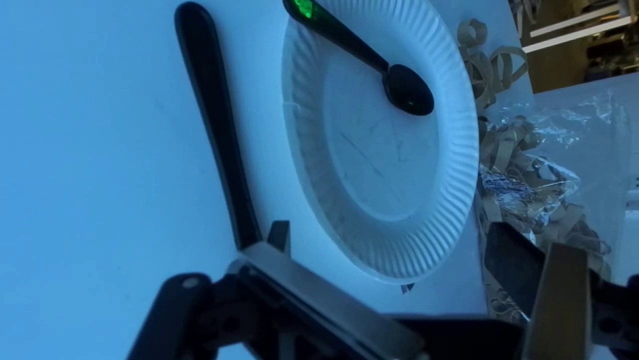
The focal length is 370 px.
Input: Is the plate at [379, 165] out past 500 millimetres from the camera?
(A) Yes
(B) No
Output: B
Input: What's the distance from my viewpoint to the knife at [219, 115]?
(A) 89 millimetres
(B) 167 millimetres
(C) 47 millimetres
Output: B
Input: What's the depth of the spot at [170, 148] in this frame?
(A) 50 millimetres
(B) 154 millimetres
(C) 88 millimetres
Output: B
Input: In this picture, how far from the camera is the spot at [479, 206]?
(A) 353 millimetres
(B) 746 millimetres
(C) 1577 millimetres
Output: A
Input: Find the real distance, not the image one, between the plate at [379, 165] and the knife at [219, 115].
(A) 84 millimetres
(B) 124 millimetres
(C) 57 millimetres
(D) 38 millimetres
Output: B
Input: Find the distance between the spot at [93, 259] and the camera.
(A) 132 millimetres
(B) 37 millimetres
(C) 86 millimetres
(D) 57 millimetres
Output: A
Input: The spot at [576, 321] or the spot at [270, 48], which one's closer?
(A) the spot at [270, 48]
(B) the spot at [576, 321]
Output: B
